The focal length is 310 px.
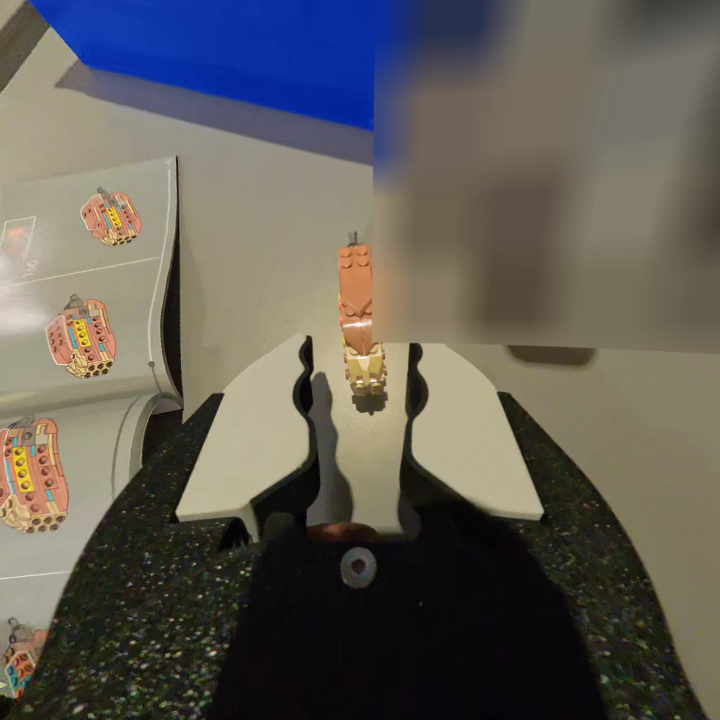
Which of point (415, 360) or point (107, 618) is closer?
point (107, 618)

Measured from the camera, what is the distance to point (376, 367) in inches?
5.34

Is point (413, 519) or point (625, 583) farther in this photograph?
point (413, 519)

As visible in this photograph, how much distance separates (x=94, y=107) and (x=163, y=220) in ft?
0.475

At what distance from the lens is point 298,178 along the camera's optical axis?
218 mm

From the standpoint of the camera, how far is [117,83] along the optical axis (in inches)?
10.06

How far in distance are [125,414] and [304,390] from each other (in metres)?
0.100

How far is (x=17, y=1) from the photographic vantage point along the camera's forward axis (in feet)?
0.976

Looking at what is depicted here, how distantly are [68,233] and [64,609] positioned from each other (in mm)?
253

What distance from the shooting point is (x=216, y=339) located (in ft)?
0.605

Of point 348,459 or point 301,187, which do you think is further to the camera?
point 301,187

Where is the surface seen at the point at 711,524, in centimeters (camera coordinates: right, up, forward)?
(16.4, -7.6, 14.4)

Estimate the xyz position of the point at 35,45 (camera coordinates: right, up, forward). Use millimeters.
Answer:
(-295, 286, 276)

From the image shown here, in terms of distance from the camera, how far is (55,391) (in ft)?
0.536

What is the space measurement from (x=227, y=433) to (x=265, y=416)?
0.40 inches

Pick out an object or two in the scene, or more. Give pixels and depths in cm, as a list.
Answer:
- half-built lego model [358, 320]: 13.3 cm
- table [253, 269]: 19.7 cm

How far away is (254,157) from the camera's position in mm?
225

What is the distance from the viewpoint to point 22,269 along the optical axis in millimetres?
198
